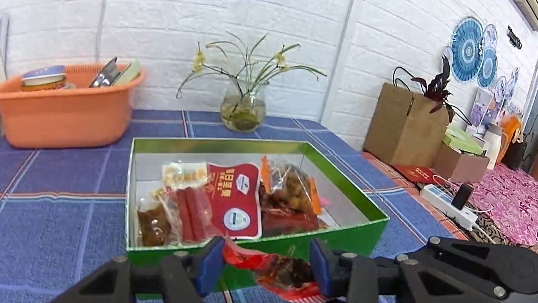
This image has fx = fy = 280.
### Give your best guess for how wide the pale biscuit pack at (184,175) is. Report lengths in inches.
1.2 in.

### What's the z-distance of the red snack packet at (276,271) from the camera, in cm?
14.6 cm.

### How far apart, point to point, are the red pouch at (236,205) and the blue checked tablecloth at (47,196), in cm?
28.2 cm.

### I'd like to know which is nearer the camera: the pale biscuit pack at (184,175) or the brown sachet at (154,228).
The brown sachet.

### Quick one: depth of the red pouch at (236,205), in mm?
307 mm.

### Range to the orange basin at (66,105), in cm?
35.1 cm.

